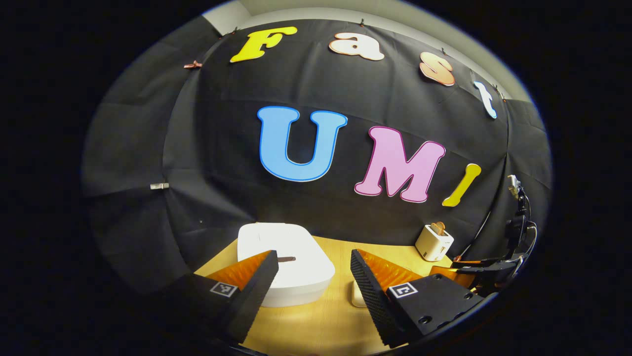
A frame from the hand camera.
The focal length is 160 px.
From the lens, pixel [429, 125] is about 0.47 metres away.
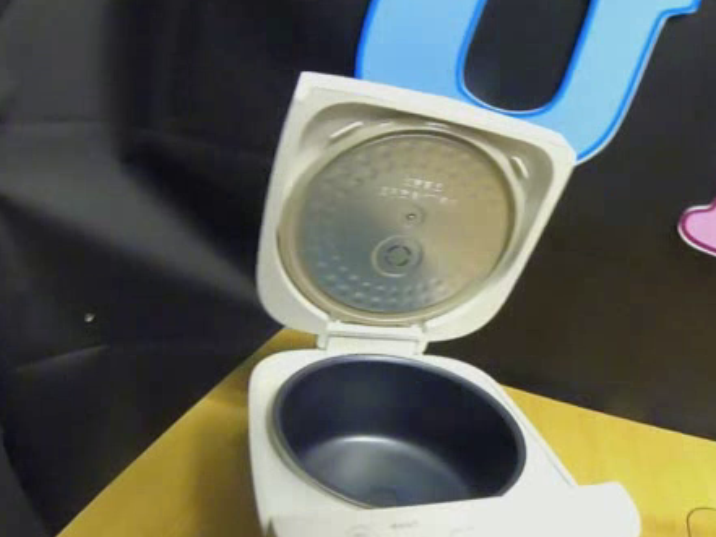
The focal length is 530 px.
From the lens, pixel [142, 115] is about 0.62 metres away.
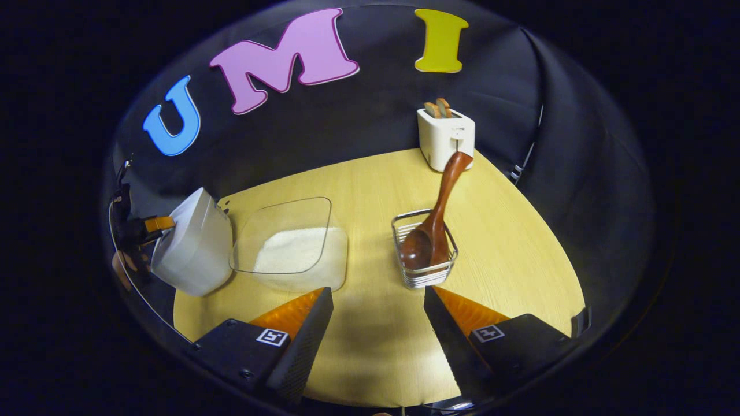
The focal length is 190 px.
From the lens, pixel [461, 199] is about 0.39 metres away.
